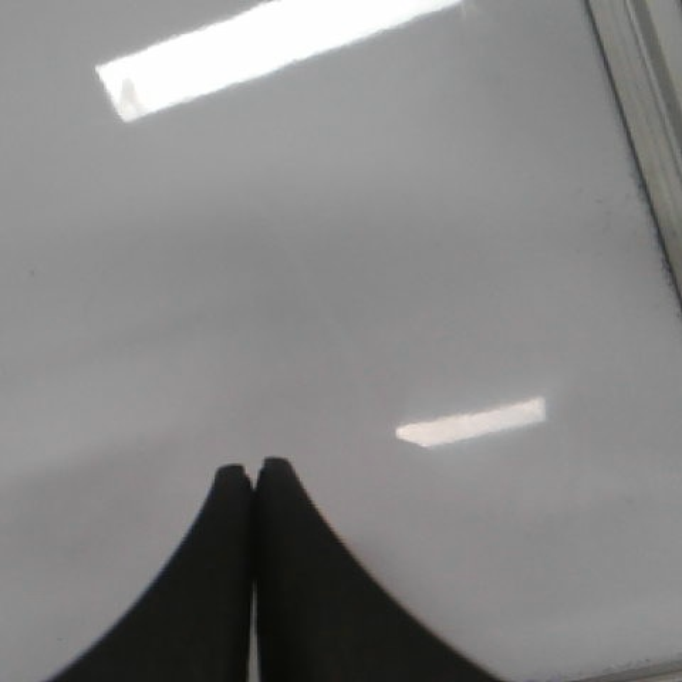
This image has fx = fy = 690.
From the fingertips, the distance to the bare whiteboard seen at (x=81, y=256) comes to 10.7 cm.
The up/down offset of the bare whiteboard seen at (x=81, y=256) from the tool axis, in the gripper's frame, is 2.0 cm up.
